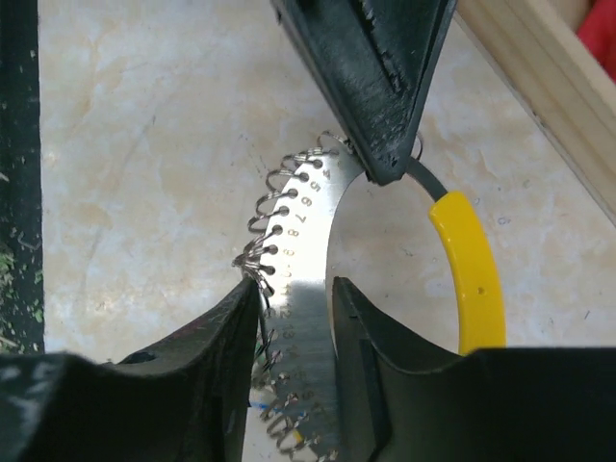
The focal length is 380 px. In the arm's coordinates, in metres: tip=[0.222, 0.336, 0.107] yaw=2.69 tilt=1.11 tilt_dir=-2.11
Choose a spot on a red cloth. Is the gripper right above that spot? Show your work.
Red cloth: at (598, 29)
Going straight down, the gripper lands at: (298, 285)
Offset right in the image ≈ 0.246 m
Offset up in the image ≈ 0.212 m
Image right, in the arm's axes = (cos(yaw), sin(yaw)) = (cos(2.69), sin(2.69)) = (-0.900, 0.436)
Image up, in the arm's axes = (-sin(yaw), cos(yaw)) = (-0.436, -0.900)
Move = offset right × image right + offset up × image up = 0.246 × (-0.900, 0.436) + 0.212 × (-0.436, -0.900) = (-0.314, -0.084) m
Goal = tip + move = (0.222, 0.336) + (-0.314, -0.084) = (-0.092, 0.252) m
Length of the move = √((-0.314)² + (-0.084)²) = 0.325 m
Lined up (within 0.02 m)? 0.325 ≥ 0.02, so no
